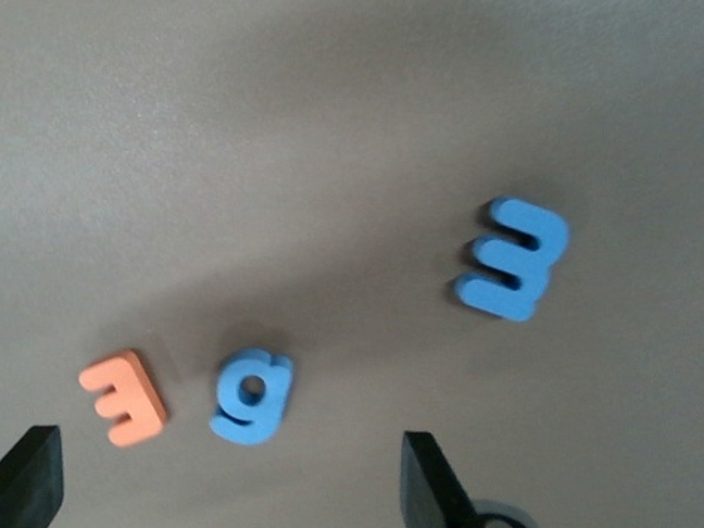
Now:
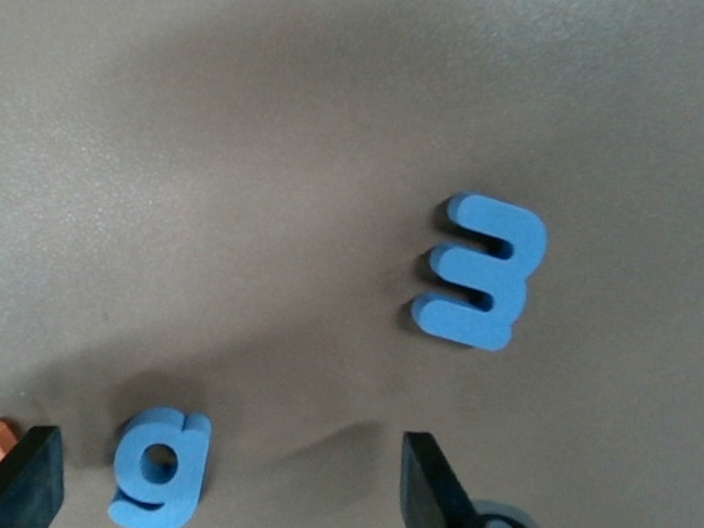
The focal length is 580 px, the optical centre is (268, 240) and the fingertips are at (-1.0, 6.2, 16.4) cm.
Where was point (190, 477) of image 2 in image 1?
[276, 402]
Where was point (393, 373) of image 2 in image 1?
[439, 334]
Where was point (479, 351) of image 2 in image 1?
[508, 321]
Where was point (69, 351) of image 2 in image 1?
[182, 296]
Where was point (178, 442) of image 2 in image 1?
[267, 375]
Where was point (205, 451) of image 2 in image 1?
[288, 383]
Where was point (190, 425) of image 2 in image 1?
[276, 363]
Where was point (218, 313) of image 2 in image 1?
[303, 276]
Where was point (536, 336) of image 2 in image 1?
[554, 313]
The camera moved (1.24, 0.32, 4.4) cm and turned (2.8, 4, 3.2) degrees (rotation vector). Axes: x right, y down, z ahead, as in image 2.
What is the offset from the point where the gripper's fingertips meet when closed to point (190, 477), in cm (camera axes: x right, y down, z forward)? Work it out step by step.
In image 1: (276, 402)
Lens distortion: small
With the camera's turn undone = (276, 402) rotated by (-2.8, -4, -3.2) degrees = (245, 434)
Parallax in x = 245 - 190 = 55 px
Pixels from centre = 245 - 268 = -23 px
Depth = (focal length * move right - pixels from centre * move ahead) / parallax = (580 * 1.24 - (-23) * 4.4) / 55 = (719.2 - (-101.2)) / 55 = 820.4 / 55 = 14.9 cm
Right of the camera = (x - centre x) * depth / focal length = (190 - 268) * 14.9 / 580 = -2.0 cm
Down from the camera = (y - centre y) * depth / focal length = (477 - 240) * 14.9 / 580 = 6.1 cm
From the fingertips = (right, down, depth) - fingertips = (-2.0, 6.1, 14.9) - (-1.0, 6.2, 16.4) = (-1.0, -0.1, -1.5) cm
Between the fingers? yes
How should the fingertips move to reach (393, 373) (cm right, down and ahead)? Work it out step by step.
In image 1: (439, 334)
Lens distortion: small
With the camera's turn undone = (439, 334) rotated by (-2.8, -4, -3.2) degrees = (403, 353)
Parallax in y = 353 - 373 = -20 px
Pixels from centre = 353 - 240 = 113 px
Depth = (focal length * move down - pixels from centre * move ahead) / parallax = (580 * 0.32 - 113 * 4.4) / (-20) = (185.6 - 497.2) / (-20) = -311.6 / (-20) = 15.6 cm
Right of the camera = (x - centre x) * depth / focal length = (393 - 268) * 15.6 / 580 = 3.4 cm
Down from the camera = (y - centre y) * depth / focal length = (373 - 240) * 15.6 / 580 = 3.6 cm
From the fingertips = (right, down, depth) - fingertips = (3.4, 3.6, 15.6) - (-1.0, 6.2, 16.4) = (4.4, -2.6, -0.8) cm
Between the fingers? no
